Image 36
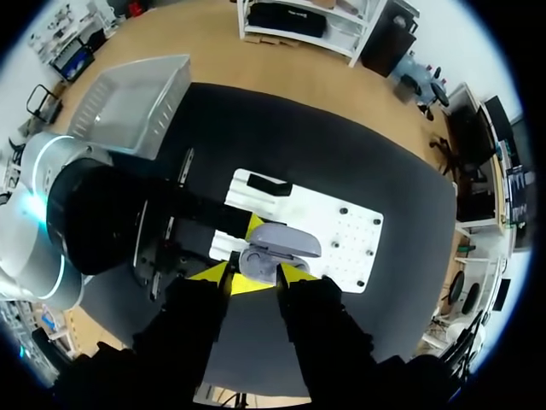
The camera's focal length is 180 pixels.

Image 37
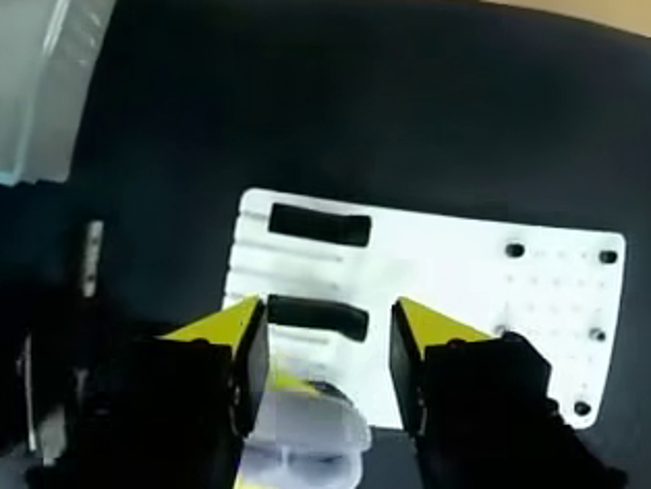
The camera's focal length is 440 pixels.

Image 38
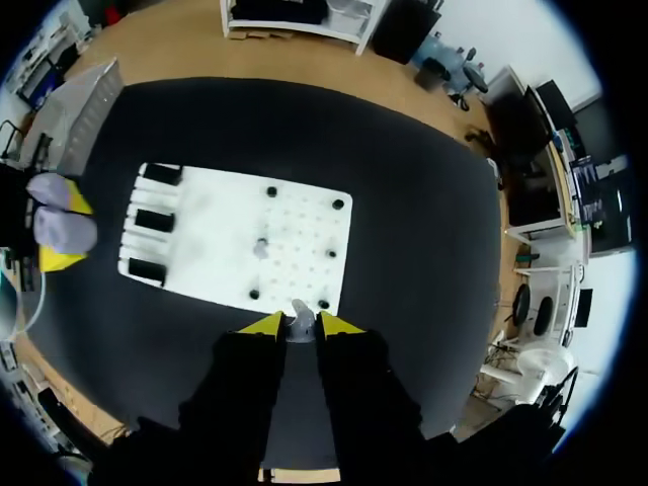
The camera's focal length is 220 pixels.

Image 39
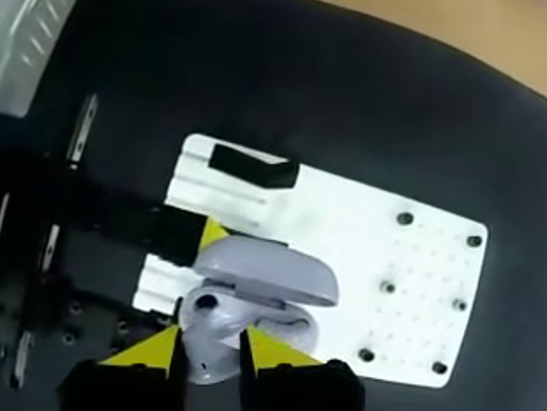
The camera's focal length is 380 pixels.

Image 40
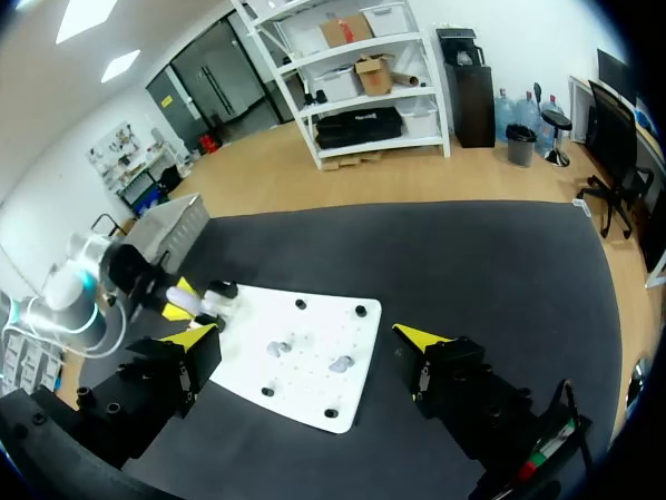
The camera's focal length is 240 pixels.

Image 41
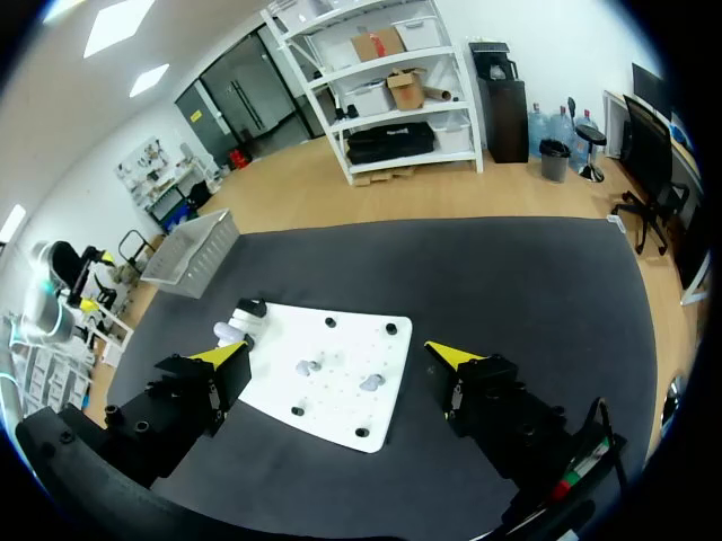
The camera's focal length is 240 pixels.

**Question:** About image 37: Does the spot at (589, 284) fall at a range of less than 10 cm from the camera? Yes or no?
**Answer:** no

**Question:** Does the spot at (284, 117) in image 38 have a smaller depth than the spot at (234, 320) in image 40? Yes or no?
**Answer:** yes

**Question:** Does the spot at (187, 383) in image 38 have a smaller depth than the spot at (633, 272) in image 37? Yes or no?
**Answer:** yes

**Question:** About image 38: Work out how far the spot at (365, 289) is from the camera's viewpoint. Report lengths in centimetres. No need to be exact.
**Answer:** 26 cm

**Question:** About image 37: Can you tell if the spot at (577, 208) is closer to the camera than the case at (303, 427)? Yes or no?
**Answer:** no

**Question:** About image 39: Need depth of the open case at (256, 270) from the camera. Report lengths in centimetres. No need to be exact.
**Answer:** 11 cm

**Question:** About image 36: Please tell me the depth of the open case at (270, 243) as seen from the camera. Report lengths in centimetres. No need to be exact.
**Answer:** 10 cm

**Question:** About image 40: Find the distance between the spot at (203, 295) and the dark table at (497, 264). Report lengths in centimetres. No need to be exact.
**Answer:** 48 cm

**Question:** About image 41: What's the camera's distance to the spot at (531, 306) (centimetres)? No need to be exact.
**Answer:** 22 cm

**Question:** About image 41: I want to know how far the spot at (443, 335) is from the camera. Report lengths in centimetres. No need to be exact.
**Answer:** 25 cm

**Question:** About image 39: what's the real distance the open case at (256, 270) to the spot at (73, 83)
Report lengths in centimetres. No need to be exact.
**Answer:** 30 cm

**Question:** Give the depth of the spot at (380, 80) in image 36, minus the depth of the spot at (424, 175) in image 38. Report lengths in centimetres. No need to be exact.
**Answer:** 101 cm

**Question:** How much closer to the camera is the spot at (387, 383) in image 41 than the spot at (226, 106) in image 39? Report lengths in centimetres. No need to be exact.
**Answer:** 9 cm

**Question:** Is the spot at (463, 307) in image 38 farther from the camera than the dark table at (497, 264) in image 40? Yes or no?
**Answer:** yes

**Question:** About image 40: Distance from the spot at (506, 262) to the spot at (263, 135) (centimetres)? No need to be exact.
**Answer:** 407 cm

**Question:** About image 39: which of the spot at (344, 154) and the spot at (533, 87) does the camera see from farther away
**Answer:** the spot at (533, 87)

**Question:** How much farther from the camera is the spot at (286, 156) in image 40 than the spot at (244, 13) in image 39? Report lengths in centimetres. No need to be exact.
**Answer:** 223 cm

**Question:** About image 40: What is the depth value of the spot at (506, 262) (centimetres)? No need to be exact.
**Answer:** 25 cm

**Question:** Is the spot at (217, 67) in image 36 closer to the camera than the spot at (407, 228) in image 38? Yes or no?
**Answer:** no

